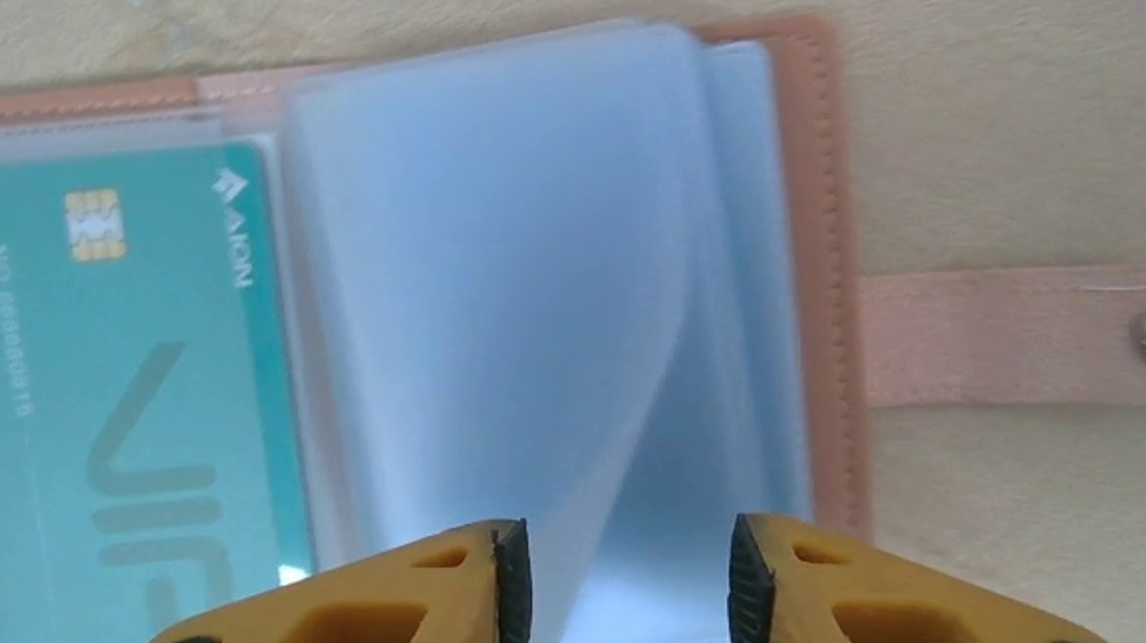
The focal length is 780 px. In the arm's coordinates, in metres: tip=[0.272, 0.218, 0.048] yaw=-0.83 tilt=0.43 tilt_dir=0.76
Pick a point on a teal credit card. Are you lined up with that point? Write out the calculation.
Teal credit card: pixel (151, 495)
Going straight down, the gripper lands at: (635, 483)
Offset right in the image ~ -0.077 m
Offset up in the image ~ -0.003 m
Image right, in the arm's axes = (cos(yaw), sin(yaw)) = (cos(-0.83), sin(-0.83)) = (0.675, -0.738)
Image up, in the arm's axes = (-sin(yaw), cos(yaw)) = (0.738, 0.675)
Move = offset right * image right + offset up * image up = -0.077 * (0.675, -0.738) + (-0.003) * (0.738, 0.675) = (-0.054, 0.055) m
New position = tip + move = (0.272, 0.218) + (-0.054, 0.055) = (0.218, 0.273) m
Distance to move = sqrt((-0.054)**2 + 0.055**2) = 0.077 m
Lined up (within 0.02 m)? 0.077 >= 0.02, so no
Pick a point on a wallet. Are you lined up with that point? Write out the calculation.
Wallet: pixel (656, 294)
Going straight down, the gripper lands at: (635, 483)
Offset right in the image ~ 0.003 m
Offset up in the image ~ 0.030 m
Image right, in the arm's axes = (cos(yaw), sin(yaw)) = (cos(-0.83), sin(-0.83)) = (0.675, -0.738)
Image up, in the arm's axes = (-sin(yaw), cos(yaw)) = (0.738, 0.675)
Move = offset right * image right + offset up * image up = 0.003 * (0.675, -0.738) + 0.030 * (0.738, 0.675) = (0.024, 0.018) m
New position = tip + move = (0.272, 0.218) + (0.024, 0.018) = (0.296, 0.236) m
Distance to move = sqrt(0.024**2 + 0.018**2) = 0.030 m
Lined up (within 0.02 m)? 0.030 >= 0.02, so no
